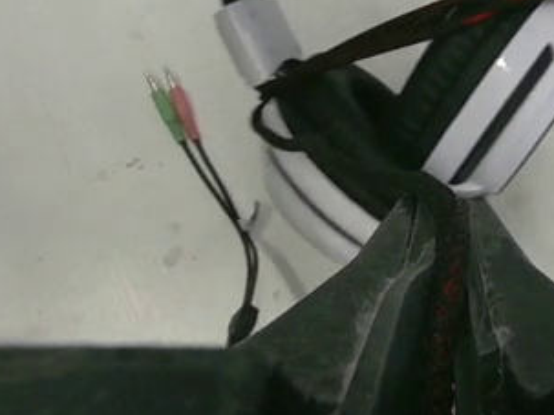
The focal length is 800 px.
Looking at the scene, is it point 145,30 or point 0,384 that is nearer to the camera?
point 0,384

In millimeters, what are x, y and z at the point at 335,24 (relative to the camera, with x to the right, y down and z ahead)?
(37, -115, 499)

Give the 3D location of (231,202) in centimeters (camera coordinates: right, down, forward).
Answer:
(-2.4, -0.4, 48.3)

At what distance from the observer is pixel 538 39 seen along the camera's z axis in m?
0.266

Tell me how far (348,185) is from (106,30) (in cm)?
28.2

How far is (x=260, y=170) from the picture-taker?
1.590 ft

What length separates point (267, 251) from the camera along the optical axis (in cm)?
47.3

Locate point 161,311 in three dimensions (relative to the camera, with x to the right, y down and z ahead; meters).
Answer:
(-0.060, 0.056, 0.475)

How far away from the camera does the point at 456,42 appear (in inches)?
10.63

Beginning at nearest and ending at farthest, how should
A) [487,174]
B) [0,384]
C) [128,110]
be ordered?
[0,384]
[487,174]
[128,110]

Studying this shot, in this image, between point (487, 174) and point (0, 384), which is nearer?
point (0, 384)

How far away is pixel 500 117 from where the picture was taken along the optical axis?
10.83 inches

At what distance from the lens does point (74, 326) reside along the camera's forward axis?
18.93 inches

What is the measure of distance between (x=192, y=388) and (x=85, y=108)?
0.489 metres

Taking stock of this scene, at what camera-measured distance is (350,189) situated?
0.966 ft

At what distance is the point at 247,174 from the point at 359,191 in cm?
20.0

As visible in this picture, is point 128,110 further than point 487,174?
Yes

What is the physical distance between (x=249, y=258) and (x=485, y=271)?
374mm

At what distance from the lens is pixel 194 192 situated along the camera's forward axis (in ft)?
1.600

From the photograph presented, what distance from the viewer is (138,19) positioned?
52.0 cm

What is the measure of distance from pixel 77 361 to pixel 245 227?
44.1 cm

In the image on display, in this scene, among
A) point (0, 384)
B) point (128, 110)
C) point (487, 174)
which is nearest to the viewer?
point (0, 384)

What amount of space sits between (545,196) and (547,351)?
40.2cm
